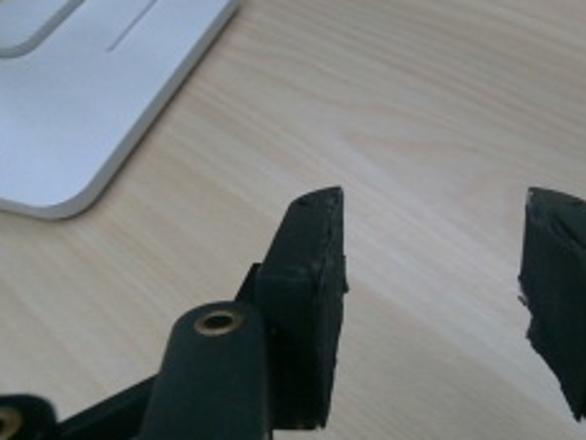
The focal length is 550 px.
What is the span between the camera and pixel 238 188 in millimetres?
235

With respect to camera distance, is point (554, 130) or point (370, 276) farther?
point (554, 130)

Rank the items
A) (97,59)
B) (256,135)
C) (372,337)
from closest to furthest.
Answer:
(372,337), (256,135), (97,59)

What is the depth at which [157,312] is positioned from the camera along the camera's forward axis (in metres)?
0.206

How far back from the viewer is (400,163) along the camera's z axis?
227 mm

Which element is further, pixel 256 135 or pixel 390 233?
pixel 256 135

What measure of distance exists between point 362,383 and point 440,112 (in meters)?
0.127

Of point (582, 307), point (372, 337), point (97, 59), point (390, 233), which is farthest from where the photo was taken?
point (97, 59)

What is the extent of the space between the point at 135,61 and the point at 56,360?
0.145 meters

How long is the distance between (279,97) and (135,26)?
9.0 centimetres

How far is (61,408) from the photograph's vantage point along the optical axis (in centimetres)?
19.1

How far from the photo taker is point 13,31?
298mm

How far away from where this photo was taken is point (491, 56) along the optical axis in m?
0.257

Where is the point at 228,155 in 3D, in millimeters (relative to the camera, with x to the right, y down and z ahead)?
(-27, -28, 247)

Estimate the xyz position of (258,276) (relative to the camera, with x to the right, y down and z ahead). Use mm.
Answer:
(-4, 7, 73)

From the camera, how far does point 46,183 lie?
0.784 feet

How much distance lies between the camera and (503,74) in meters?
0.248

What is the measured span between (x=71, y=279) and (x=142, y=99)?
0.283 ft

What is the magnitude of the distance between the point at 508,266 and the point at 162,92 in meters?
0.173

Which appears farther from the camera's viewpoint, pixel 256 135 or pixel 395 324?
pixel 256 135

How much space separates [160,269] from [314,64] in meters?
0.127

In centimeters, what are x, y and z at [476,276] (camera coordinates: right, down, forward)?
(6.5, 2.0, 18.9)

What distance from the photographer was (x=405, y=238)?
20.4 centimetres
